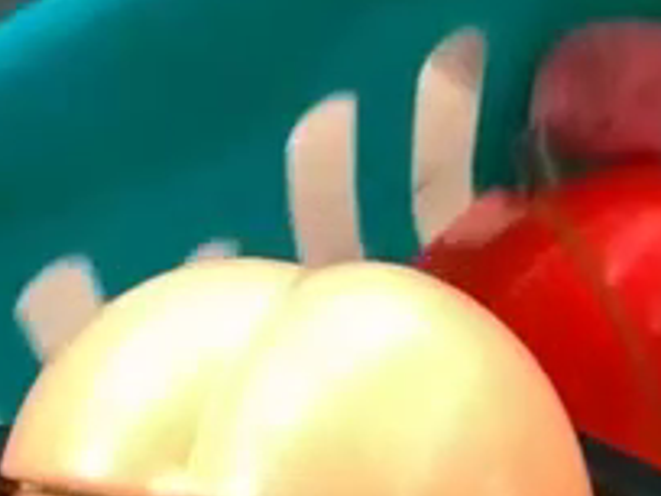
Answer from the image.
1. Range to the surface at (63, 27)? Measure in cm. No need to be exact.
Close to 13 centimetres.
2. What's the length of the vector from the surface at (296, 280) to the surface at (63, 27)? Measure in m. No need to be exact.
roughly 0.06 metres
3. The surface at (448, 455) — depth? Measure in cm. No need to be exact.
Estimated at 8 centimetres.
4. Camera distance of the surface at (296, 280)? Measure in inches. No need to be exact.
Around 4 inches.
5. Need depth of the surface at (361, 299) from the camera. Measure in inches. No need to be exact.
It's 3 inches away.
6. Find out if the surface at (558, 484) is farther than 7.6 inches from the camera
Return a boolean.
False
